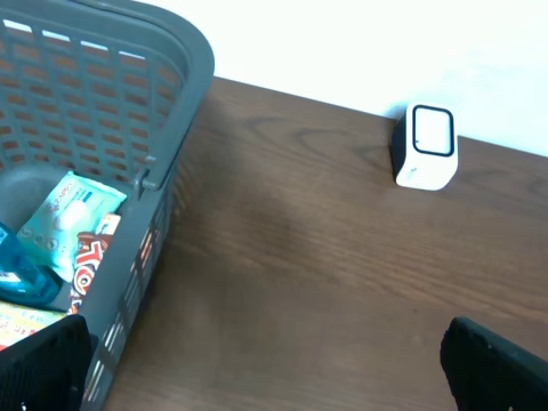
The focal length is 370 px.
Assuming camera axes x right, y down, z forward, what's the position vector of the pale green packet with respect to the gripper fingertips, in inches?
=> (-8.7, -1.6, 13.9)
